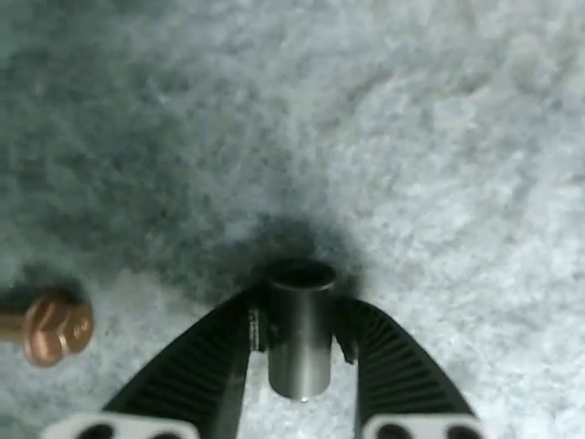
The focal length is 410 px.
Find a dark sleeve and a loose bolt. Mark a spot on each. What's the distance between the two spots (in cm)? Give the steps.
Dark sleeve: pixel (301, 359), depth ≈ 10.8 cm
Loose bolt: pixel (50, 326), depth ≈ 10.7 cm
Difference across the image ≈ 6.6 cm
Depth difference = 10.8 - 10.7 = 0.1 cm
Straight-line distance = √(difference across the image² + depth difference²) = √(6.6² + 0.1²) = 6.6 cm
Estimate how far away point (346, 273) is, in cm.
10.7
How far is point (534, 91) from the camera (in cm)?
9.0
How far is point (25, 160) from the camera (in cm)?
9.8
